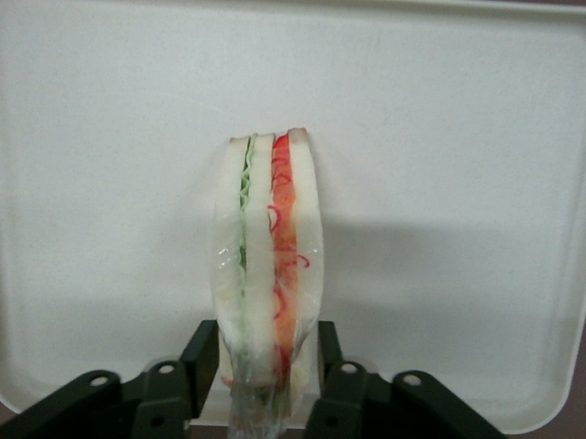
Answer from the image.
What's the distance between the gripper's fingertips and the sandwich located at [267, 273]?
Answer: 3.5 centimeters.
